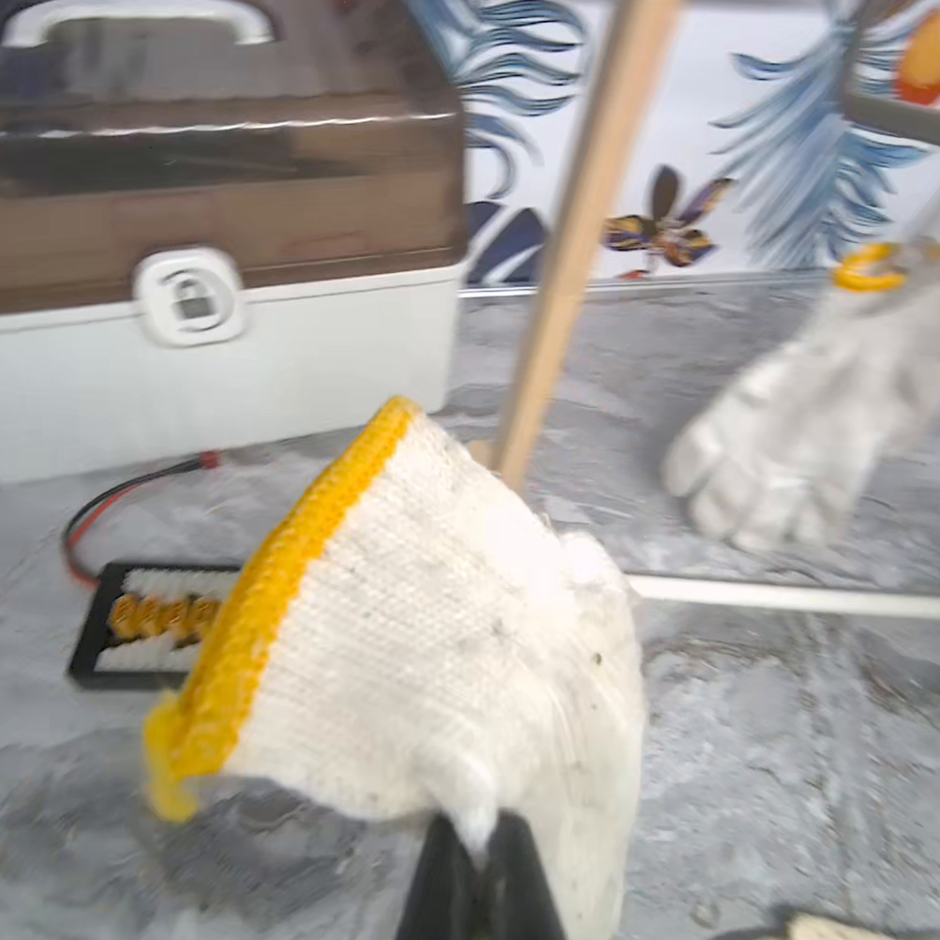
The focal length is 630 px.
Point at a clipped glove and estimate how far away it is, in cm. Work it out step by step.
Position in the image: (777, 455)
Edges: (785, 343), (911, 444)
Apparent span = √((911 − 785)² + (444 − 343)²) = 161 px
Real span ≈ 9.5 cm
Depth = focal length × real span / apparent span = 630 × 9.5 / 161 = 37.2 cm
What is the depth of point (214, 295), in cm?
33.3
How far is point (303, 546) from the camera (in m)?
0.103
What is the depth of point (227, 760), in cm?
9.4
